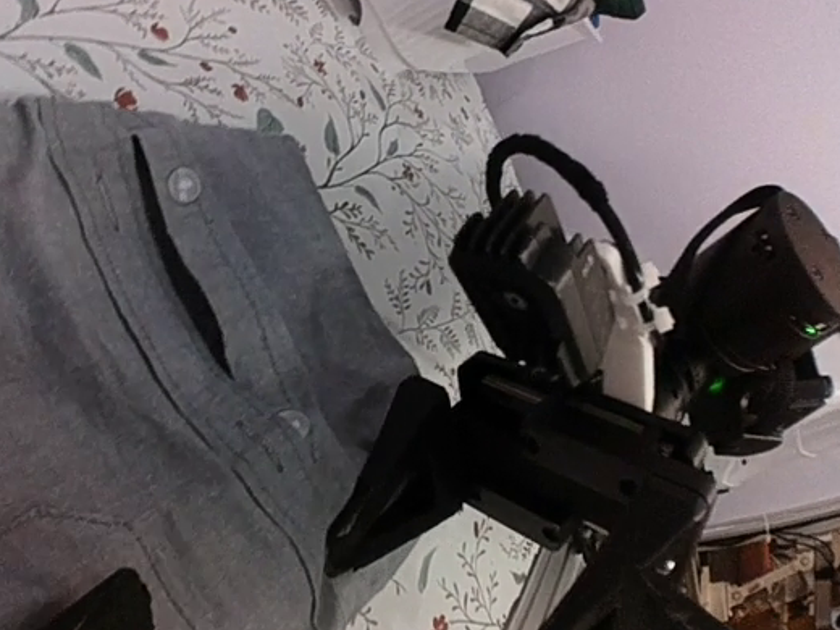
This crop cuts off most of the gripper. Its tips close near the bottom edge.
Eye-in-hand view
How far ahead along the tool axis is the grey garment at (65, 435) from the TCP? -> 2.9 cm.
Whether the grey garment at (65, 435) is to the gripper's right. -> no
